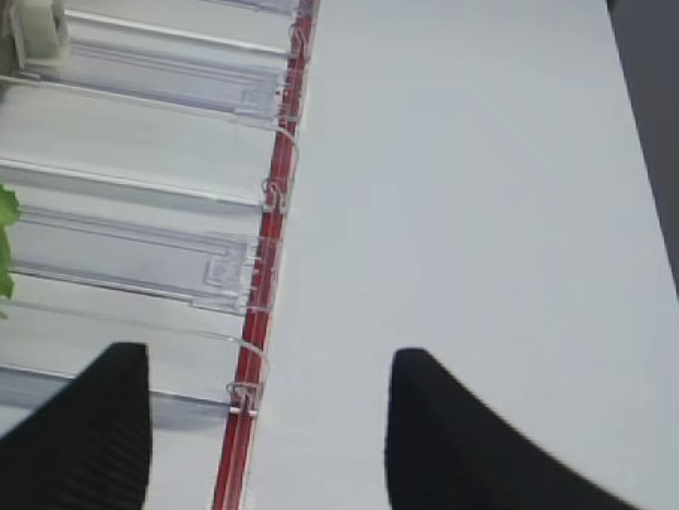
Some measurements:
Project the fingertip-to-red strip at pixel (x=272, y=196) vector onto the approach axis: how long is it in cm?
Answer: roughly 24.0 cm
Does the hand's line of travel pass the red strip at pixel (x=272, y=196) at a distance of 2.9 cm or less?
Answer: no
